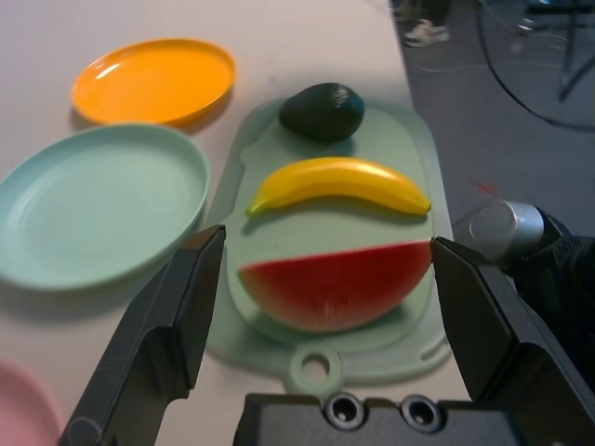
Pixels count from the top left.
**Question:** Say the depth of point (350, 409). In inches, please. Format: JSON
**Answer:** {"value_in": 2.4}

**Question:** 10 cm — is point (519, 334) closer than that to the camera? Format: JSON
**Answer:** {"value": true}

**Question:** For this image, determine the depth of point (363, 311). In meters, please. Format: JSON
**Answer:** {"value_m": 0.239}

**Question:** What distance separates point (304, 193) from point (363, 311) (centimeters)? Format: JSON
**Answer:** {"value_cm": 13.4}

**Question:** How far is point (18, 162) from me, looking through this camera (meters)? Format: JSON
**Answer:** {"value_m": 0.392}

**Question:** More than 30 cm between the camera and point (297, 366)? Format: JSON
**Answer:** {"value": false}

